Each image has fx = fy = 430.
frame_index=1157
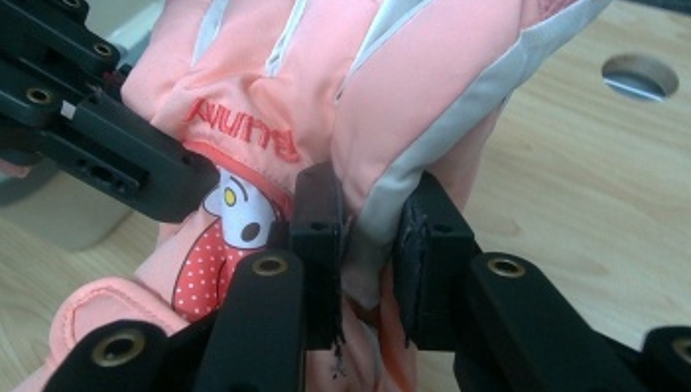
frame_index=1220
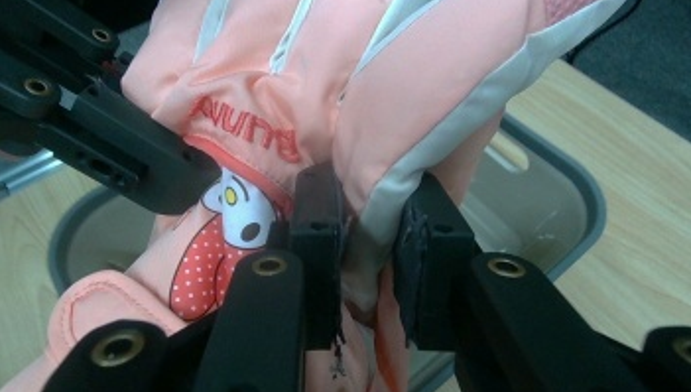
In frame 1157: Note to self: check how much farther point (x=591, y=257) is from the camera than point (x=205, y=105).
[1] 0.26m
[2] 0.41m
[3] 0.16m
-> 3
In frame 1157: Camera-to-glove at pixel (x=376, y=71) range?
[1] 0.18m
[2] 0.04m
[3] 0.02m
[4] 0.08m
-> 4
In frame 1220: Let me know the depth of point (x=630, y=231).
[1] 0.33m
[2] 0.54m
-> 1
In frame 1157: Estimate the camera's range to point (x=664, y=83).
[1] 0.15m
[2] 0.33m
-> 2
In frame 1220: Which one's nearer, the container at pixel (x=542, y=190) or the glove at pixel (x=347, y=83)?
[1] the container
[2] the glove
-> 2
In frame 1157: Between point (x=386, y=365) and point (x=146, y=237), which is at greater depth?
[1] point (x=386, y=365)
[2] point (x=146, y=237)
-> 2
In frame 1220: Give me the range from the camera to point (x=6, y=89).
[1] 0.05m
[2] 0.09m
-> 2
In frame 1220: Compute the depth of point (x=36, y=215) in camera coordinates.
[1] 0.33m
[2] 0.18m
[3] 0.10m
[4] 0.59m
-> 1
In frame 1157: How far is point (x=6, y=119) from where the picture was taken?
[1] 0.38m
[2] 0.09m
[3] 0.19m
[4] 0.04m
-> 2
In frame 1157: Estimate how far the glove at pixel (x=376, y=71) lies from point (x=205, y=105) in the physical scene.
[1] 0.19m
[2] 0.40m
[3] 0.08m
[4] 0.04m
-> 4
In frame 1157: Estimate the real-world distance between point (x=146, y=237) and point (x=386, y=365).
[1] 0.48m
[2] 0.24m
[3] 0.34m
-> 2
